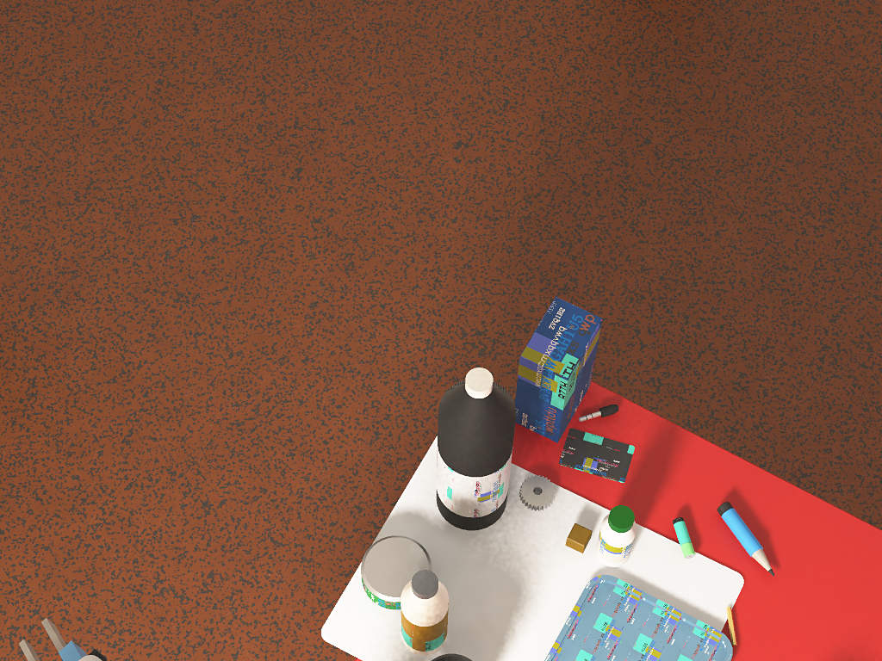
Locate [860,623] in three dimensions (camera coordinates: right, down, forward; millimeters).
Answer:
(503, 352, 2067)

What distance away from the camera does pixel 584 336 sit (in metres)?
2.06

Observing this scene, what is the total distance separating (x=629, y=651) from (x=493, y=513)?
0.23m

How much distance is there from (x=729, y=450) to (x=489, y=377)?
3.815ft

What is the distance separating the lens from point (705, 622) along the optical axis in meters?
2.06

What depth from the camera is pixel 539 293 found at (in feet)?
10.13

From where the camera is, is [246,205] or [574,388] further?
[246,205]

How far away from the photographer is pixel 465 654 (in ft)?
6.69

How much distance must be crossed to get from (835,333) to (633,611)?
1.14m

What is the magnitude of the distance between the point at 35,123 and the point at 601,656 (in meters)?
1.74

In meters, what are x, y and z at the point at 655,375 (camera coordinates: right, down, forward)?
(0.375, 0.079, 3.008)

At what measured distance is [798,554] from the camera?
211.0cm

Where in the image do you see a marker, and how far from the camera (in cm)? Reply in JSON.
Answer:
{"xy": [743, 534], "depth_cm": 210.3}

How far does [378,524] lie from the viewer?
2.86 m

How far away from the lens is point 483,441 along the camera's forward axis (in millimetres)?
1913

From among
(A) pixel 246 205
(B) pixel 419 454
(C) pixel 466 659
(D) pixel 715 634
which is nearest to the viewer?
(C) pixel 466 659

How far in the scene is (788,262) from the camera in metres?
3.13

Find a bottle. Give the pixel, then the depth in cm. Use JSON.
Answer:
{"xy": [475, 451], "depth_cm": 192.5}

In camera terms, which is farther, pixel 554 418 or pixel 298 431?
pixel 298 431
